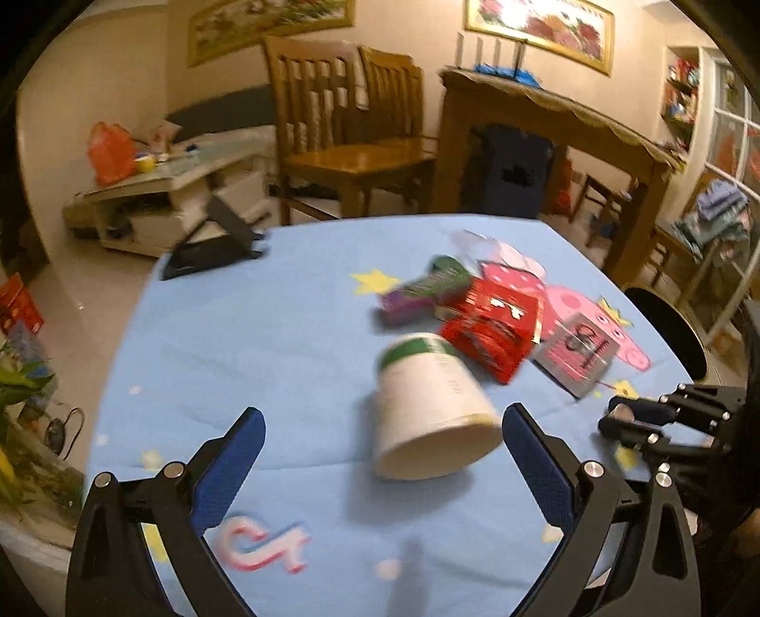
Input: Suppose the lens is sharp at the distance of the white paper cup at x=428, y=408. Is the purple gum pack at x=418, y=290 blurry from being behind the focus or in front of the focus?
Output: behind the focus
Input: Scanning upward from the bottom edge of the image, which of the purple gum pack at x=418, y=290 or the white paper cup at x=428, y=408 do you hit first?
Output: the white paper cup
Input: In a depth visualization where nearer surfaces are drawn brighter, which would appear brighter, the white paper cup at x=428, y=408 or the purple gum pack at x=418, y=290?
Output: the white paper cup
